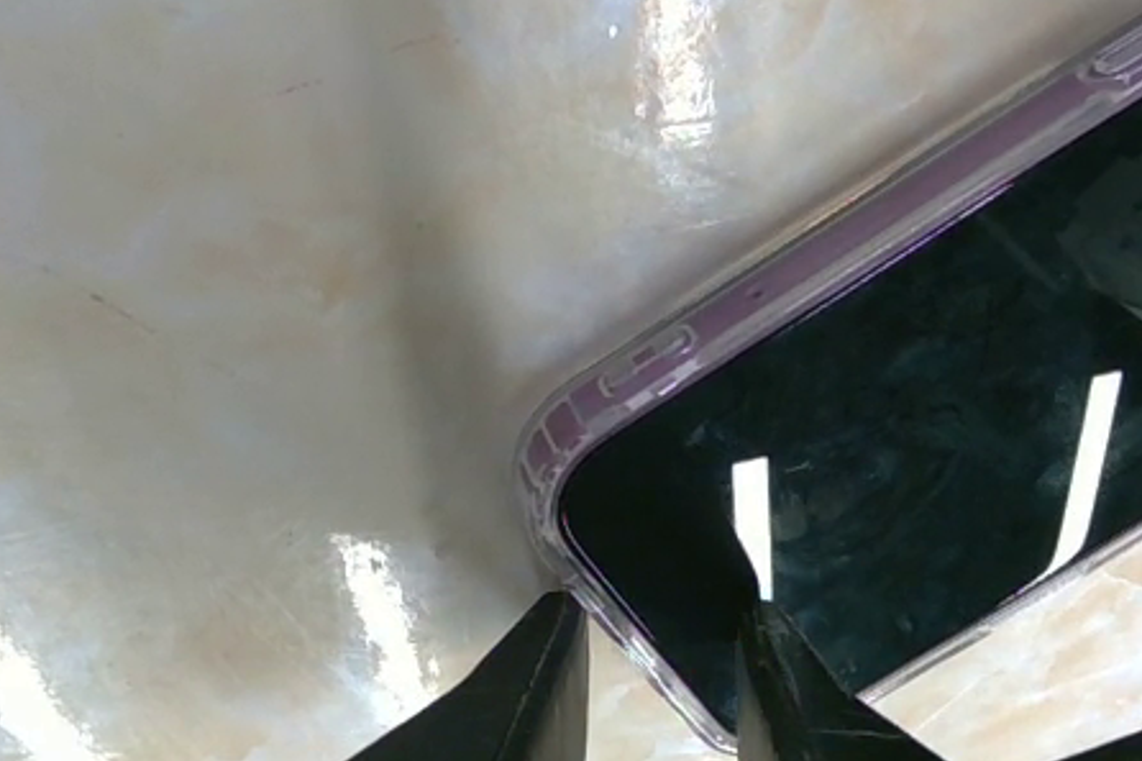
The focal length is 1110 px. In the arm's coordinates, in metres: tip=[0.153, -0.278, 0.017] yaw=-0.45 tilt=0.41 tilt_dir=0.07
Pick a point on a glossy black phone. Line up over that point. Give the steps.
Glossy black phone: pixel (1086, 306)
Where the gripper would land: (653, 627)
Error right in the image ≈ 0.056 m
Error up in the image ≈ 0.040 m
Image right, in the arm's axes = (cos(yaw), sin(yaw)) = (cos(-0.45), sin(-0.45)) = (0.900, -0.435)
Image up, in the arm's axes = (-sin(yaw), cos(yaw)) = (0.435, 0.900)
Move = error right × image right + error up × image up = 0.056 × (0.900, -0.435) + 0.040 × (0.435, 0.900) = (0.068, 0.012) m
Goal = tip + move = (0.153, -0.278) + (0.068, 0.012) = (0.221, -0.266) m
Distance to move = √(0.068² + 0.012²) = 0.069 m
Lined up to begin with (within 0.02 m)? 0.069 ≥ 0.02, so no
